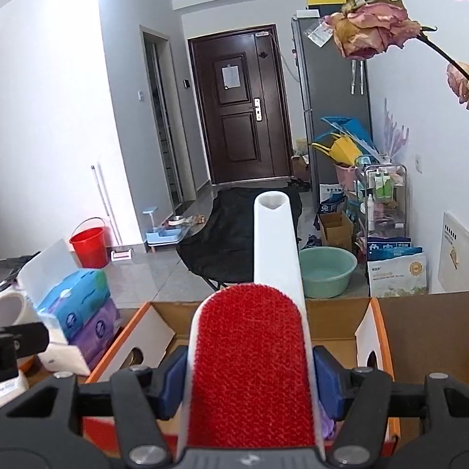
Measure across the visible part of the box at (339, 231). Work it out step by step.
Physical size ~ 20.1 cm
Opposite edges: (322, 234), (353, 230)
Size in the image = sqrt((353 - 322)**2 + (234 - 230)**2) = 31 px
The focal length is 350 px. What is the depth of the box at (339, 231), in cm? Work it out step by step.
Depth = focal length * physical size / size in the image = 350 * 20.1 / 31 = 226.9 cm
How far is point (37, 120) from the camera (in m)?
2.377
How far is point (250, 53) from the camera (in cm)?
385.3
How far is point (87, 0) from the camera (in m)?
1.866
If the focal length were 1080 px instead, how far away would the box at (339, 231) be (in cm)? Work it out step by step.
Depth = focal length * physical size / size in the image = 1080 * 20.1 / 31 = 700.3 cm
